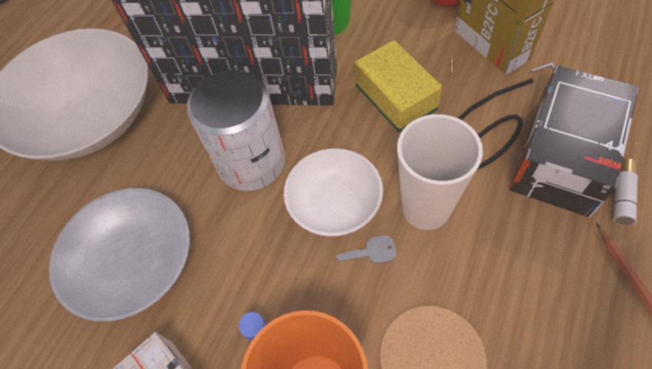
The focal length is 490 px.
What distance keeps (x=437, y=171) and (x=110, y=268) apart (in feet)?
1.091

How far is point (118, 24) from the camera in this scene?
0.661 m

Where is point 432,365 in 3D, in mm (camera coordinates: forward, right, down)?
(417, 90, 153)

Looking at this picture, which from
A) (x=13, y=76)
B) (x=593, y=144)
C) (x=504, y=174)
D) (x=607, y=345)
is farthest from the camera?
(x=13, y=76)

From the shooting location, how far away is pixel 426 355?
1.382 ft

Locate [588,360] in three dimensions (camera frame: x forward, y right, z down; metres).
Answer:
(0.413, 0.220, 0.148)

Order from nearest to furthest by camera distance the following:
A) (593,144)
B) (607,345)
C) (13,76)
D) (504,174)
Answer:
1. (607,345)
2. (593,144)
3. (504,174)
4. (13,76)

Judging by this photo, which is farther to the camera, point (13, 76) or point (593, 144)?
point (13, 76)

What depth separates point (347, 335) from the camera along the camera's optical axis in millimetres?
353

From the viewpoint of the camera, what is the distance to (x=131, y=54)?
22.66 inches

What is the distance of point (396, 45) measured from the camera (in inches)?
21.58

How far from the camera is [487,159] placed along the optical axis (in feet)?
1.672

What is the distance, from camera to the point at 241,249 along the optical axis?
19.17 inches

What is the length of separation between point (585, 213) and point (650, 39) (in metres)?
0.260

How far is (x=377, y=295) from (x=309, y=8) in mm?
268

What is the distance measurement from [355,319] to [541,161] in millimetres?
218

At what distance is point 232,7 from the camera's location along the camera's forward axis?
1.477 ft

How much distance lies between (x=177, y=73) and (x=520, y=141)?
0.375 m

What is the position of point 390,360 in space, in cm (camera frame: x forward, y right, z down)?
(42.1, 5.6, 15.1)

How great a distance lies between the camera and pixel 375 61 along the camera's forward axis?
0.539 m

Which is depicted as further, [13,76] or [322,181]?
[13,76]

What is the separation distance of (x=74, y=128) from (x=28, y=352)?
9.87 inches
